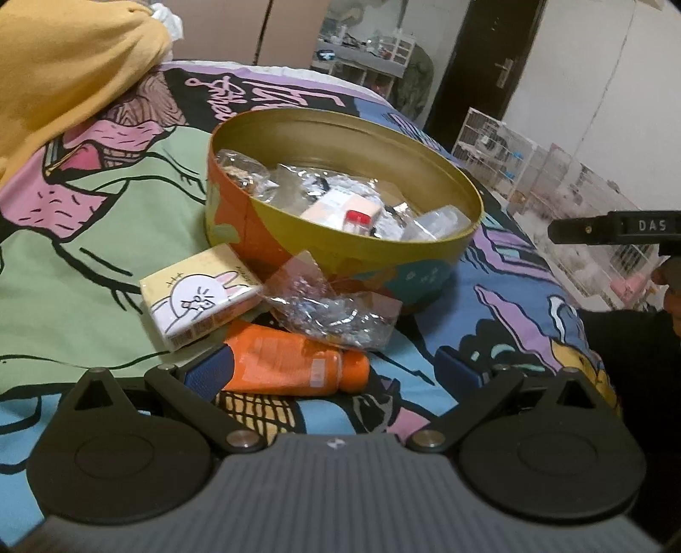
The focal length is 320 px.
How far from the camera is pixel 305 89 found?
734mm

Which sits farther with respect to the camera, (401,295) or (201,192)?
(201,192)

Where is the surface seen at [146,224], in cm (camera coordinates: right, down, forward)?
(-17.2, -4.3, 24.7)

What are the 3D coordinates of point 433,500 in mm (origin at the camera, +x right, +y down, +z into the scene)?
(16, 39, 42)

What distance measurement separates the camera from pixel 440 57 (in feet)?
8.026

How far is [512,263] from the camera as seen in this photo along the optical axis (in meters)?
0.375

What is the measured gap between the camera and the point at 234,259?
0.216m

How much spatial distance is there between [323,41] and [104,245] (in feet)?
7.924

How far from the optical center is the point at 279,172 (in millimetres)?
365

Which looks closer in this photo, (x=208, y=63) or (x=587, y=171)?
(x=208, y=63)

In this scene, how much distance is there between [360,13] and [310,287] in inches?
118.39

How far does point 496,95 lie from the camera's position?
200.1 cm

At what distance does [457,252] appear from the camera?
23.8 centimetres

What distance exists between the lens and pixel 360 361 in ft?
0.629

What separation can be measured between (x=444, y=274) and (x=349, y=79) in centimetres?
261.5

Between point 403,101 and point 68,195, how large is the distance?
2992 millimetres

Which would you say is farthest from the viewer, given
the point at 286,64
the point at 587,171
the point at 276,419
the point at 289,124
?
the point at 286,64

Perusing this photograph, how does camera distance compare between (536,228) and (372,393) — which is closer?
(372,393)

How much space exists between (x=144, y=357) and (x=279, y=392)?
90 millimetres

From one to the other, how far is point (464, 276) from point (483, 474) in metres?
0.303

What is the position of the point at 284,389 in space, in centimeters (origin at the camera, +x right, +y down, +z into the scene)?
(-3.1, 6.9, 17.8)

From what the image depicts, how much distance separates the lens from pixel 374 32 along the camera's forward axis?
2.281 m

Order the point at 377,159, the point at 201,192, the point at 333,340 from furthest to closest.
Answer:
the point at 377,159 → the point at 201,192 → the point at 333,340
